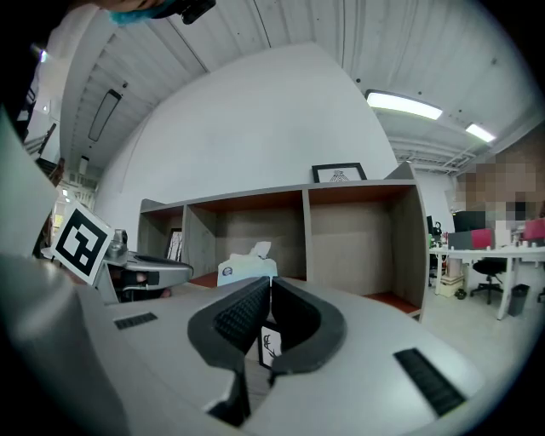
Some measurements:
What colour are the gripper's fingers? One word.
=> Black
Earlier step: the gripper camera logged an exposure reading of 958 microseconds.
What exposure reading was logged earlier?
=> The exposure reading logged earlier was 958 microseconds.
which of the surface at (x=329, y=166) and the surface at (x=225, y=155) does the camera see from farther away
=> The surface at (x=225, y=155)
Say the depth of the surface at (x=329, y=152).
=> Around 0.372 m
What's the distance from my viewpoint to the surface at (x=388, y=208)?
=> Around 0.292 m
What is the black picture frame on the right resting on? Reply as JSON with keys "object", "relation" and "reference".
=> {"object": "black picture frame", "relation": "on", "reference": "shelf unit"}
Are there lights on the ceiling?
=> Yes, there are lights on the ceiling.
Give me the range from the camera to the spot located at (x=245, y=266).
=> Around 0.258 m
